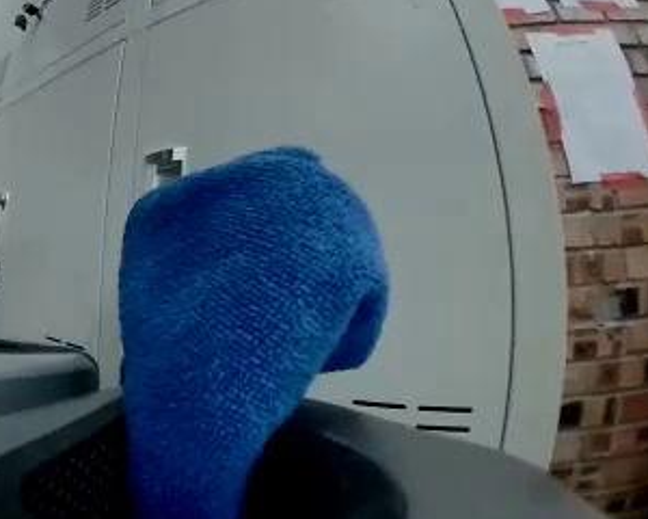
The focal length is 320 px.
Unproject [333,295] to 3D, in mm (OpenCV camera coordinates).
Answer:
(2, 7, 71)

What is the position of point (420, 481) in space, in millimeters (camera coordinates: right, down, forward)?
(20, 41, 59)

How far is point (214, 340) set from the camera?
6.3cm

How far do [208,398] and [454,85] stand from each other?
0.211 m

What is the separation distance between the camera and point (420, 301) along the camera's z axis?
0.189 metres

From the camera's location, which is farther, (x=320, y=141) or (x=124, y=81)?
(x=124, y=81)

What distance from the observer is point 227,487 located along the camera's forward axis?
0.212ft

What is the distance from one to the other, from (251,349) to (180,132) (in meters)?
0.222

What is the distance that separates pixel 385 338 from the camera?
0.191 m

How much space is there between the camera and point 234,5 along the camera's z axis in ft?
0.738

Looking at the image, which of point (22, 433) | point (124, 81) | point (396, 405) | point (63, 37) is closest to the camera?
point (22, 433)

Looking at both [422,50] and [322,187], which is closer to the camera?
[322,187]

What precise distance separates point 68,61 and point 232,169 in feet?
1.321

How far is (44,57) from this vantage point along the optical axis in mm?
284

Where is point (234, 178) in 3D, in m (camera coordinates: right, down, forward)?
(-0.021, -0.020, 0.076)

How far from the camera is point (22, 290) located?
0.256m

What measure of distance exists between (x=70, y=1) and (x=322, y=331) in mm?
556

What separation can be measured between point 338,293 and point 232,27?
25.8cm

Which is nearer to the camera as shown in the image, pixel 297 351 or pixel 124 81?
pixel 297 351

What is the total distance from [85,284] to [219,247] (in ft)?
0.816

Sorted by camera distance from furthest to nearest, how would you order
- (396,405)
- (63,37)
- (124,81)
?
1. (63,37)
2. (124,81)
3. (396,405)

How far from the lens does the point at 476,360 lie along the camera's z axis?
18.1 centimetres

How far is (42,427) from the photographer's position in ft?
0.174
